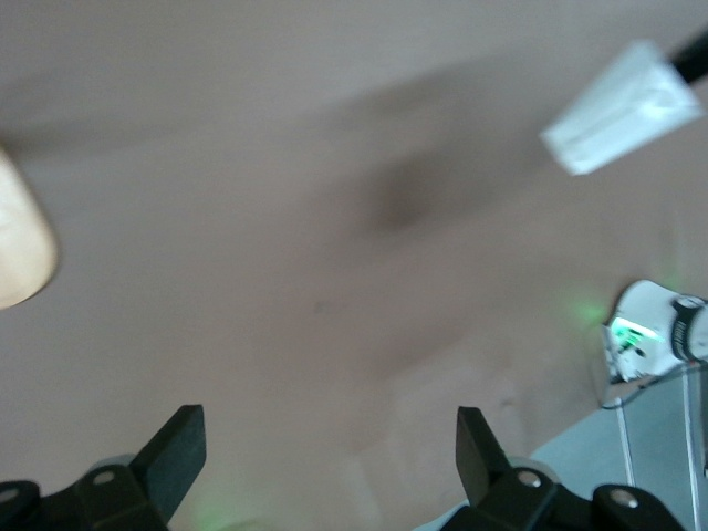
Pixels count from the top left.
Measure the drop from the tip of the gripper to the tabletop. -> around 0.483 meters
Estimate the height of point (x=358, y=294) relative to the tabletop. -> around 0.000 meters
